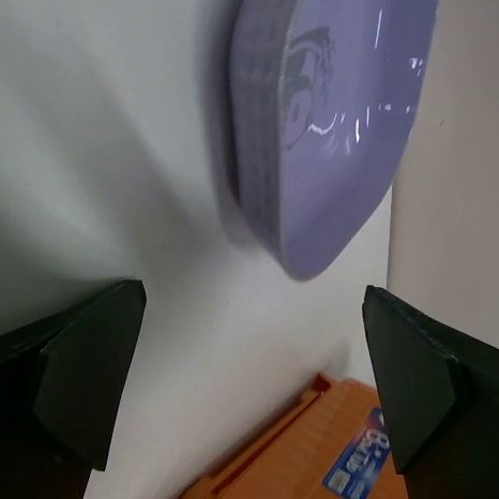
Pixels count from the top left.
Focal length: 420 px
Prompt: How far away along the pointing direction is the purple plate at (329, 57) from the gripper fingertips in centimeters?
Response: 11.3 cm

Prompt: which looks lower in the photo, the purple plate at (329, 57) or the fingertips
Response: the fingertips

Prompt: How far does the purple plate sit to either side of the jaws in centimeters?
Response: 3.5 cm to the right

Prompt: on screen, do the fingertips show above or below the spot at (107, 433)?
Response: above

